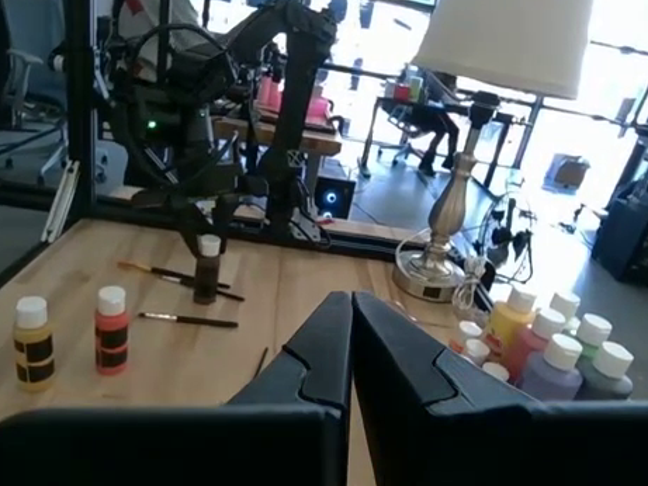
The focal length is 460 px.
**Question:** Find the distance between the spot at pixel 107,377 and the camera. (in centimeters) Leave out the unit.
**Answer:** 49.5

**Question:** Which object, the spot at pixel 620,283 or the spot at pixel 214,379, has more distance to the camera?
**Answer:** spot at pixel 620,283

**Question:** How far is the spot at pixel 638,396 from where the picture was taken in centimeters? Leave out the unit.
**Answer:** 207.8

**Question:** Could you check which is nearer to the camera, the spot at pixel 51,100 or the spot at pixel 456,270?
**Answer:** spot at pixel 456,270

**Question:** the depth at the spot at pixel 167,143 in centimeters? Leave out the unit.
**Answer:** 58.4

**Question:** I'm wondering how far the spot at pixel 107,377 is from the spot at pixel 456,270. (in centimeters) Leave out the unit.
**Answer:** 58.3

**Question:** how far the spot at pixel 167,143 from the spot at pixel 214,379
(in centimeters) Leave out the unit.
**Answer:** 30.1

